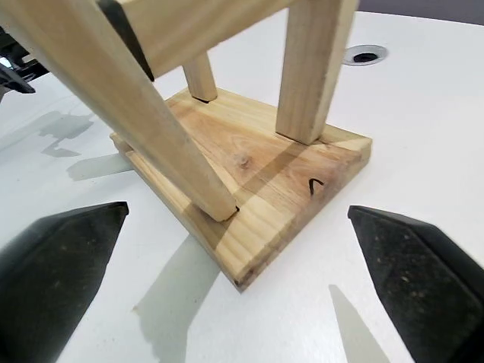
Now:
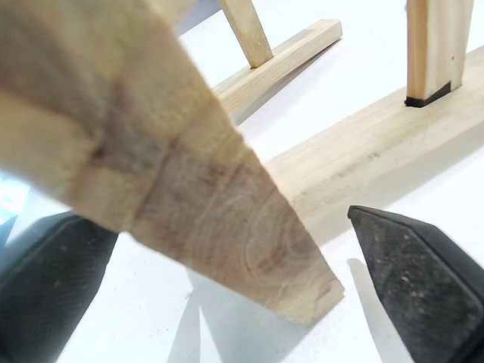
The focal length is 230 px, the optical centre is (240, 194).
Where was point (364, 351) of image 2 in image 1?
[269, 343]
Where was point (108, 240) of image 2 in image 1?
on the gripper
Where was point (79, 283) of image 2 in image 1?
on the gripper
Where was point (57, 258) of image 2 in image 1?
on the gripper
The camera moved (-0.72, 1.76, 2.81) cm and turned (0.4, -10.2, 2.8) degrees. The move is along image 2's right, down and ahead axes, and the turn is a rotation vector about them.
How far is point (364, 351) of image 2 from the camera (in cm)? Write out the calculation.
Same point in image 1: (269, 343)
Lens distortion: small
Corrected for the turn = (269, 343) rotated by (-0.4, 10.2, -2.8) degrees = (320, 349)
Parallax in x = 320 − 364 = -44 px
Pixels from centre = 320 − 240 = 80 px
Depth = (focal length × move right − pixels from centre × move ahead) / parallax = (230 × (-0.72) − 80 × 2.81) / (-44) = (-165.6 − 224.8) / (-44) = -390.4 / (-44) = 8.9 cm
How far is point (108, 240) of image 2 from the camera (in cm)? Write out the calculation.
Same point in image 1: it moves with the camera, so can't triangulate
Depth by eye ≈ 8.3 cm
